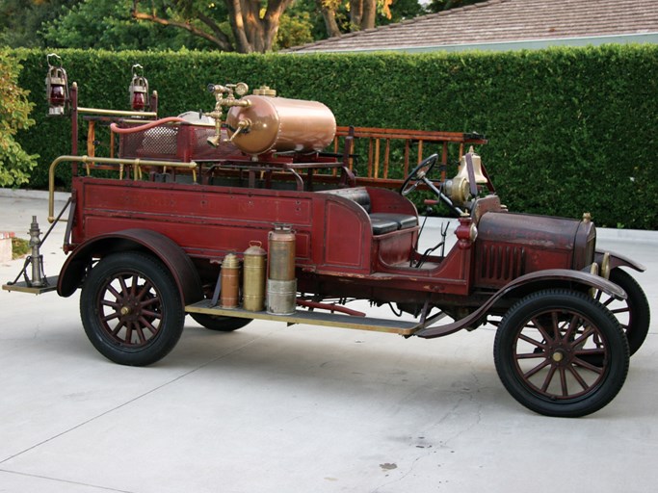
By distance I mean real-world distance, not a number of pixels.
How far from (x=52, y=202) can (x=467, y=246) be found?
2942 mm

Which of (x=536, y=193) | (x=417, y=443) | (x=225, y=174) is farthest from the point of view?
(x=536, y=193)

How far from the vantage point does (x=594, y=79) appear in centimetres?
1283

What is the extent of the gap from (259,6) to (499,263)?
1954 cm

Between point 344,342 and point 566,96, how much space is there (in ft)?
24.8

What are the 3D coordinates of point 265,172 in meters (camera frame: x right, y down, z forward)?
(-0.48, -0.56, 6.80)

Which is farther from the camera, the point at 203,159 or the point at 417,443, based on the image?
the point at 203,159

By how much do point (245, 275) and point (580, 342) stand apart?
205cm

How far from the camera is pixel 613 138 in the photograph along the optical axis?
12758 millimetres

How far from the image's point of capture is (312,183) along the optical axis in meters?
6.74

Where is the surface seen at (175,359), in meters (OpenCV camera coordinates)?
(-1.05, 0.77, 6.15)

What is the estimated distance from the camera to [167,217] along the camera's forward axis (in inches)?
235

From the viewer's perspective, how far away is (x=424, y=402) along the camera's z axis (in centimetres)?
535

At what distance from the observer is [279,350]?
650 cm

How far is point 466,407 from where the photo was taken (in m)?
5.27

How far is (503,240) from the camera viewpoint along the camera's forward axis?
5.45 m

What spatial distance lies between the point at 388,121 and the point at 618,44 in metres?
3.61

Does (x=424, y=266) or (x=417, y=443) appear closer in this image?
(x=417, y=443)

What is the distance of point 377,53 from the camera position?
1430 centimetres

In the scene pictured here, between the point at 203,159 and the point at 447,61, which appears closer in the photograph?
the point at 203,159

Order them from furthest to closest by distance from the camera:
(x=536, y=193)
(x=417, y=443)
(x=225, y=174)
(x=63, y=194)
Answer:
(x=63, y=194)
(x=536, y=193)
(x=225, y=174)
(x=417, y=443)

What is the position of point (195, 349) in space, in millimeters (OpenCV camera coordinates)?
(-962, 737, 6457)

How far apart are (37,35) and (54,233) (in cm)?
2478
